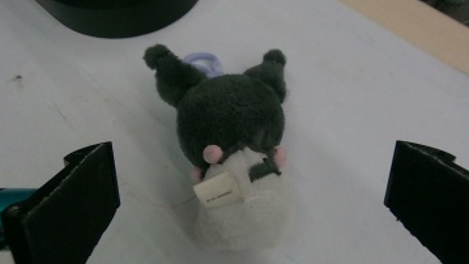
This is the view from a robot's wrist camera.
### To drag a selection box from the center of the little tag seen at column 217, row 191 to the center of the plush toy seen at column 227, row 105 in top-origin pixel coordinates, would the y displacement be positive or negative?
negative

### With y measured downward from the top of the image, whose center has the higher y number, the plush toy seen at column 227, row 105 or the little tag seen at column 217, row 191?
the little tag

